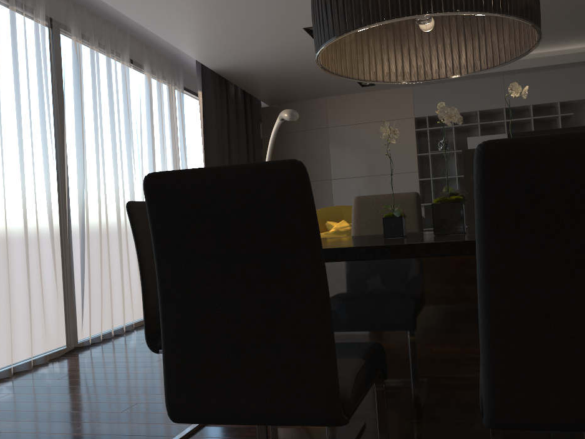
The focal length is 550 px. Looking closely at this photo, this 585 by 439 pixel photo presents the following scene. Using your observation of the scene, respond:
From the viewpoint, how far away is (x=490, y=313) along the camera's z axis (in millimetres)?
1019

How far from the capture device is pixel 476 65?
6.92ft

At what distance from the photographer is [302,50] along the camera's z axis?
17.4 ft

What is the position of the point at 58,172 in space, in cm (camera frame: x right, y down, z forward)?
(-169, -35, 424)

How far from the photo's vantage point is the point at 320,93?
7059 mm

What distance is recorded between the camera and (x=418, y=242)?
1.50 meters

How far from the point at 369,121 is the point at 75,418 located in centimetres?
528

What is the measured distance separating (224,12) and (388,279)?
3.09m

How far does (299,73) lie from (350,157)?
4.91 feet

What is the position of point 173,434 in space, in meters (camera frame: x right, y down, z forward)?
(-0.49, 0.89, 2.37)

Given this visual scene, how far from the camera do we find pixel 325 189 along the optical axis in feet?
24.0

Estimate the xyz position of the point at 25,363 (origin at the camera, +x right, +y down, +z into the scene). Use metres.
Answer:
(-1.70, 0.93, 3.80)

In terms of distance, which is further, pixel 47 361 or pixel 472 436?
pixel 47 361

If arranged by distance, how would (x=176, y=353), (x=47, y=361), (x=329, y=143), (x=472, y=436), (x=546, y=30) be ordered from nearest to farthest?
(x=176, y=353), (x=472, y=436), (x=47, y=361), (x=546, y=30), (x=329, y=143)

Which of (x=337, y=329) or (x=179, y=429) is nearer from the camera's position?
(x=337, y=329)

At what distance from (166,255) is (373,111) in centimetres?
615

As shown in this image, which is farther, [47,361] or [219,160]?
[219,160]

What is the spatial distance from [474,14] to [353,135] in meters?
5.65

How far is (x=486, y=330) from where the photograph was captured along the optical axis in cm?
103

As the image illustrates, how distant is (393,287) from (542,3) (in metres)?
4.03

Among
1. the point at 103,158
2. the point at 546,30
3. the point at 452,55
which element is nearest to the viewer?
the point at 452,55

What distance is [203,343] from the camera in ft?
4.02

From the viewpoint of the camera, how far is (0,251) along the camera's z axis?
368cm
